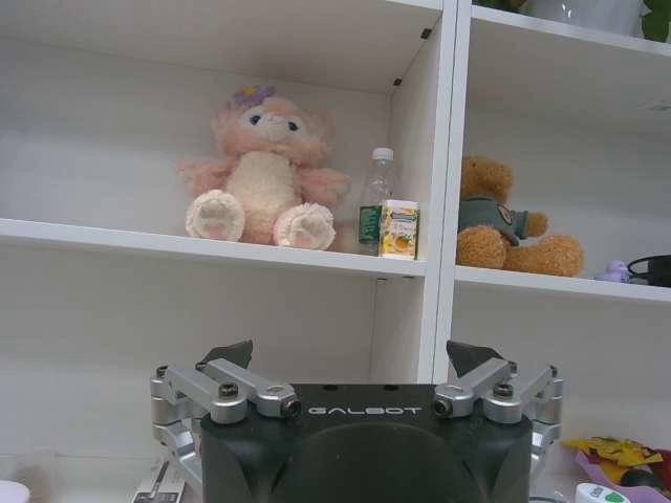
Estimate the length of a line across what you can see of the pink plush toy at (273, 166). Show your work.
True span ≈ 20.3 cm
Opposite edges: (201, 159), (340, 173)
Span in pixels = sqrt((340 - 201)^2 + (173 - 159)^2) = 140 px
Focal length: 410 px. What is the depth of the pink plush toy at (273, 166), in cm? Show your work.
Distance from the camera = focal length * true span / span in pixels = 410 * 20.3 / 140 = 59.5 cm
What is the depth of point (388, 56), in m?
0.635
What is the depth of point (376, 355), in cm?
68.0
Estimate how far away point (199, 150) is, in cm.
70.4
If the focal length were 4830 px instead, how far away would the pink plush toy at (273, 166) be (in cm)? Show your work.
Distance from the camera = focal length * true span / span in pixels = 4830 * 20.3 / 140 = 700.4 cm
